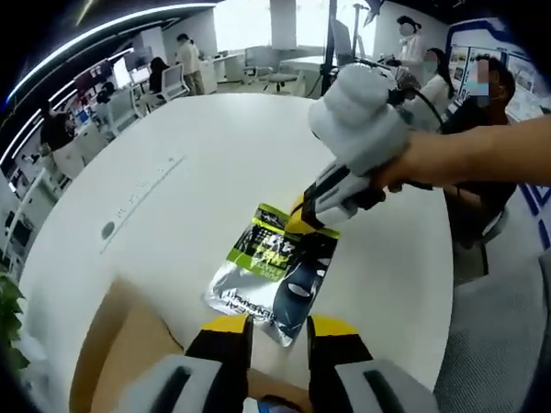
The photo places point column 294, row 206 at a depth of 9.9 in.
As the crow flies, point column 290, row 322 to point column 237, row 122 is 19.3 in.
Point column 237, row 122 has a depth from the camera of 19.4 in.
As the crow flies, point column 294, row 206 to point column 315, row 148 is 7.6 in.
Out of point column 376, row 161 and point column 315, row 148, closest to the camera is point column 376, row 161.
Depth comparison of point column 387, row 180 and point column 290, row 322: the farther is point column 290, row 322.
